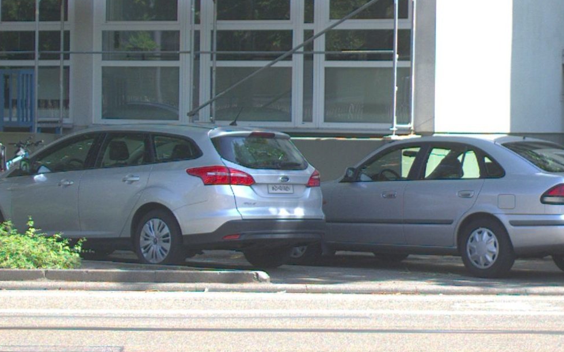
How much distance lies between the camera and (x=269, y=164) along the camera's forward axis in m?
20.6

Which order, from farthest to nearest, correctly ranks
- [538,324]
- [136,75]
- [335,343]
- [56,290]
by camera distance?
[136,75]
[56,290]
[538,324]
[335,343]

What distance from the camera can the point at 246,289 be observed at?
18.0 m

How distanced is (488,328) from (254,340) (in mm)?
1941

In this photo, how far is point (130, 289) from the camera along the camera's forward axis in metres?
17.9

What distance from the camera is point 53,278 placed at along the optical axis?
18.1 metres

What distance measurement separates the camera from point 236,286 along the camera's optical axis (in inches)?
711

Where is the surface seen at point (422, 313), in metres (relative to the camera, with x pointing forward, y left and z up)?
(15.73, -1.12, -1.09)

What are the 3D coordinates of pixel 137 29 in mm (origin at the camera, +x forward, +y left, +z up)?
(29726, 2172, 2200)

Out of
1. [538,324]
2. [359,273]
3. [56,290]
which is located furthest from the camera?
[359,273]

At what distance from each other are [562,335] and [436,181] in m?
6.15

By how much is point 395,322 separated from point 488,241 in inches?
191

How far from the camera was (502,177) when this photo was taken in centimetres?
1951

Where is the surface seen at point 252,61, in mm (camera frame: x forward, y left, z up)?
(28947, 435, 1673)

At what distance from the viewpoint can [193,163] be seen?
19.5 meters

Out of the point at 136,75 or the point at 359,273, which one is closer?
the point at 359,273

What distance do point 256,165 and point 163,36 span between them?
12.2 metres

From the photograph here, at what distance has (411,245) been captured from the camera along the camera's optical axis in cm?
2051

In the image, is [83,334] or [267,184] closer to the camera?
[83,334]

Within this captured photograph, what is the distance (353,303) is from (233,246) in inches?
96.5

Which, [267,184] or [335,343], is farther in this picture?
[267,184]

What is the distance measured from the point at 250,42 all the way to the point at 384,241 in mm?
9161

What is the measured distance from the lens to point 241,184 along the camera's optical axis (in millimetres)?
19092
